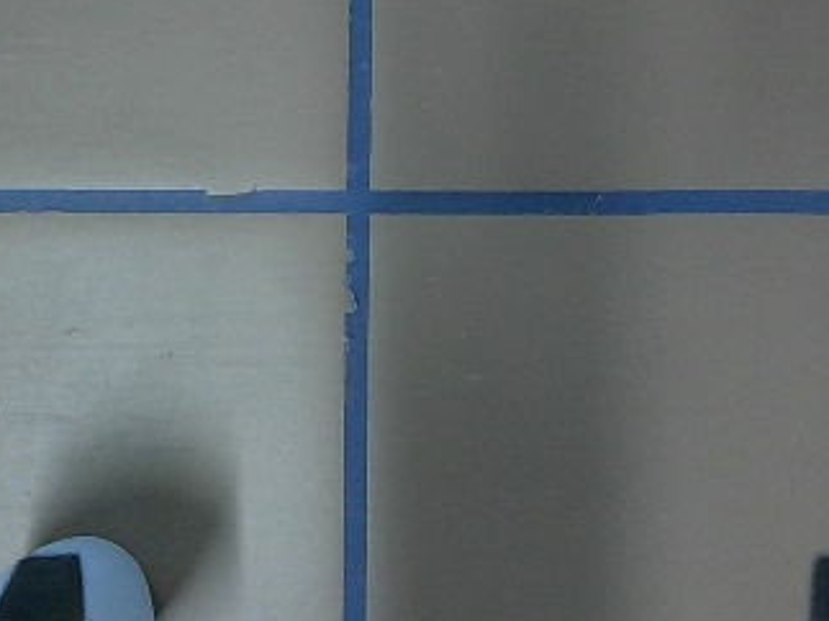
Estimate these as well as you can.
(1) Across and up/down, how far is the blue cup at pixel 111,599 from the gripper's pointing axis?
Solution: 10.2 centimetres left, then 14.1 centimetres down
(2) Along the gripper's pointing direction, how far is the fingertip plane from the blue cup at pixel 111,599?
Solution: approx. 28.0 centimetres
